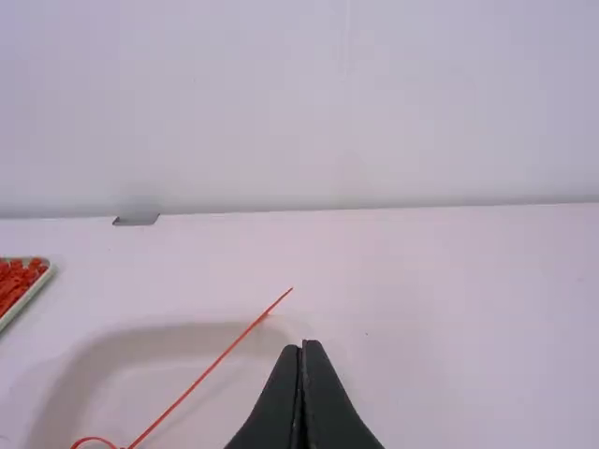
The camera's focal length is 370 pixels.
Prompt: What's the camera depth reading for the white dish at [104, 369] in centimeters?
Response: 31.1 centimeters from the camera.

Prompt: The surface at [31, 204] or the surface at [404, 74], which one's closer?
Response: I'd say the surface at [404, 74].

Prompt: Give the depth of the small grey bracket at [135, 219] relative to the camera. (Unit: centimeters)
Response: Maybe 58.0 centimeters.

Prompt: how far is it the surface at [8, 159] to the white dish at [104, 369]
(Unit: centimeters)
Response: Around 42.8 centimeters, point to point.

Prompt: Let me know the depth of the surface at [27, 422]. (Unit: centimeters)
Response: Depth: 24.3 centimeters.

Prompt: Which sits closer to the camera, the surface at [80, 57] or the surface at [216, 385], in this frame?
Response: Pretty sure it's the surface at [216, 385].

